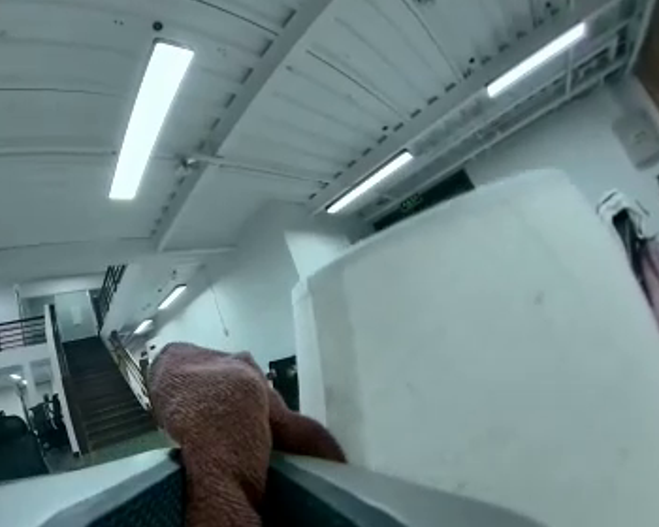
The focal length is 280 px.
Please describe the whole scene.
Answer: The camera looks up into a large white indoor space with a beamed ceiling and long bright lights. A big pale panel-like object fills much of the right side, and a reddish-brown fabric-like item is at the bottom near the center. A dark staircase with railings rises on the left.
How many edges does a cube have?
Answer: Twelve
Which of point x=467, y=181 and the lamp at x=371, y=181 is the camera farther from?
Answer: Point x=467, y=181, it's more distant.
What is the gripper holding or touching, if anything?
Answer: A reddish-brown cloth-like item
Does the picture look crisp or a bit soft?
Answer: A bit soft
